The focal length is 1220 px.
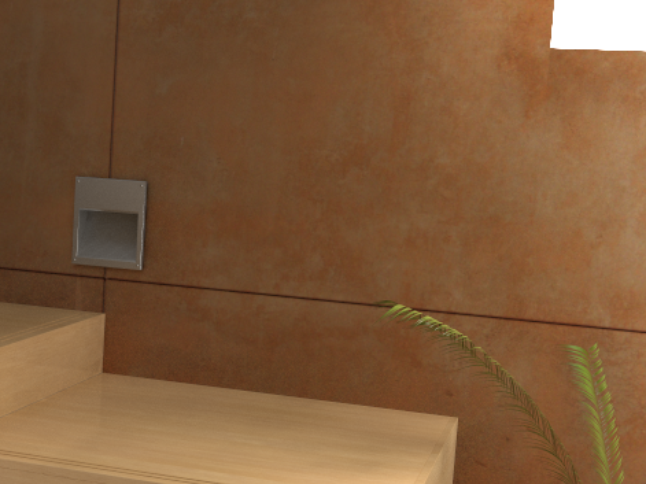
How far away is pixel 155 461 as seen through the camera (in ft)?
8.75

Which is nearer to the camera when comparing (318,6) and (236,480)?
(236,480)

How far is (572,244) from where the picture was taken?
10.8ft

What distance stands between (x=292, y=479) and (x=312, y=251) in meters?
0.94

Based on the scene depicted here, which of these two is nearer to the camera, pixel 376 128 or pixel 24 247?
pixel 376 128

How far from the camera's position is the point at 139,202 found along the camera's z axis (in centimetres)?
351

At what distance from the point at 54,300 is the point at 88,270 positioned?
0.48ft

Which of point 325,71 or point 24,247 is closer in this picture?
point 325,71

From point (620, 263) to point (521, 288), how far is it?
0.25 meters

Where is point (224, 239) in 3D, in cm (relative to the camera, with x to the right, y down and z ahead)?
(-28, -1, 348)

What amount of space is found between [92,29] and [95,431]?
126cm

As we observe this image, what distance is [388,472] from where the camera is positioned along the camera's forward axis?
2.75 m

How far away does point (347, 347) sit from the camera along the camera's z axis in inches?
135

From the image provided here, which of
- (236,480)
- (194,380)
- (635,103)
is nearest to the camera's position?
(236,480)

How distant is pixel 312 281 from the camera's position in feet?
11.3

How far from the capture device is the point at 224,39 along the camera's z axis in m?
3.44

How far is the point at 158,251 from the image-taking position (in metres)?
3.53

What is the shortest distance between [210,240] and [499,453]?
994 millimetres

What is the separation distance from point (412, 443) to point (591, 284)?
66cm

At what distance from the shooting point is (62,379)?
330cm

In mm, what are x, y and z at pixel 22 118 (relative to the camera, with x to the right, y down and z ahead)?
(-899, -372, 3587)

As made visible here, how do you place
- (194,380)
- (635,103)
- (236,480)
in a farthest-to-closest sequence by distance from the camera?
(194,380), (635,103), (236,480)

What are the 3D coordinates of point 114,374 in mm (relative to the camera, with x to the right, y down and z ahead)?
(-618, 396, 3568)
